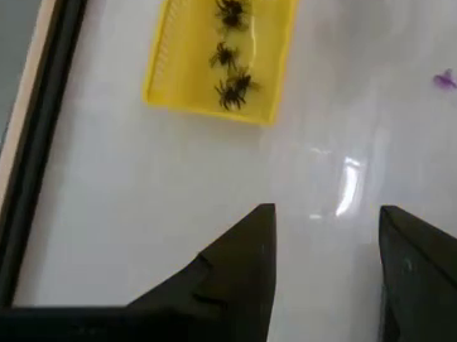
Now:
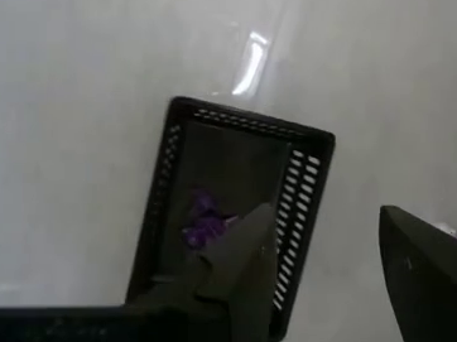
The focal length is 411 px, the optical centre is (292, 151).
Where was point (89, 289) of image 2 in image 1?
out of view
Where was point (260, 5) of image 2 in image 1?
[426, 172]
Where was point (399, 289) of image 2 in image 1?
on the gripper
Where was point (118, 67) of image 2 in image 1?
[335, 233]
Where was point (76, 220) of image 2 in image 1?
out of view
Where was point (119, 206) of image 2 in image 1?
[344, 339]
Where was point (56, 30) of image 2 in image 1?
[294, 214]
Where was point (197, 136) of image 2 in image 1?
hidden
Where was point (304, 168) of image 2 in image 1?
out of view
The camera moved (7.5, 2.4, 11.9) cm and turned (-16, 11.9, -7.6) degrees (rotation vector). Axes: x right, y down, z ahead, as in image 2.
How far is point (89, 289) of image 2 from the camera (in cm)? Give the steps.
Same point in image 1: out of view, so can't triangulate
Depth by eye ≈ 30.0 cm
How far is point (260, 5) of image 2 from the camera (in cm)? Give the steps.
Same point in image 1: (426, 172)
Lens distortion: small
With the camera's turn undone = (426, 172) rotated by (16, -11.9, 7.6) degrees = (342, 69)
Disparity in x = 342 - 260 = 82 px
Pixels from centre = 342 - 292 = 50 px
Depth = (focal length · move right - pixels from centre · move ahead) / disparity = (411 · 7.5 - 50 · 11.9) / 82 = (3082.5 - 595) / 82 = 2487.5 / 82 = 30.3 cm
